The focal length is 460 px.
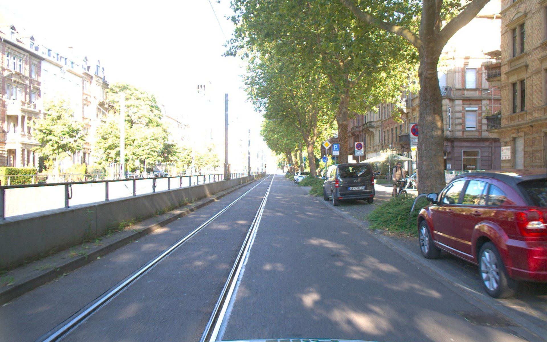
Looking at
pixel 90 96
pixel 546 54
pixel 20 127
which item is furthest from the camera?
pixel 90 96

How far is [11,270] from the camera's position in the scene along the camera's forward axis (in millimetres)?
6109

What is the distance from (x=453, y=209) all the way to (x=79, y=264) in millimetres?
6423

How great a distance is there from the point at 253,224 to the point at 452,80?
3815 centimetres

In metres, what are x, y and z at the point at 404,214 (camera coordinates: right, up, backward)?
(3.21, -1.11, -11.64)

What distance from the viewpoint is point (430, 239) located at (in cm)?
850

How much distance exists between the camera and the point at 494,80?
110 feet

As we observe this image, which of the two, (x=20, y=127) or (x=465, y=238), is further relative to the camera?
(x=20, y=127)

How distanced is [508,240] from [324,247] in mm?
5016

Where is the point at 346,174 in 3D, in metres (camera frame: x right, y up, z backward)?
(3.11, -0.28, -20.97)

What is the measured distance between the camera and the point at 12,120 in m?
51.5

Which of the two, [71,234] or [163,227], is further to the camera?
[163,227]

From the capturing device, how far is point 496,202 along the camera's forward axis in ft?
20.1

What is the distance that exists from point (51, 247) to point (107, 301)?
5.84 feet

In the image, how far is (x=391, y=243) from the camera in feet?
35.4

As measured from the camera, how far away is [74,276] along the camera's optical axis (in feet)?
23.4

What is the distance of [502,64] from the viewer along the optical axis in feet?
107

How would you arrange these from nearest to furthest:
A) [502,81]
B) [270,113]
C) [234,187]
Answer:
[502,81]
[234,187]
[270,113]

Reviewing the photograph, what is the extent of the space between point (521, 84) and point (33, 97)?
54295 millimetres

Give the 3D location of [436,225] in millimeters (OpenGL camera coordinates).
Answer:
(2801, -974, -8150)

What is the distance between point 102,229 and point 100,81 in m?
76.5

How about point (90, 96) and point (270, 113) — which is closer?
point (270, 113)

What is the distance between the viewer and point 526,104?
97.3 feet
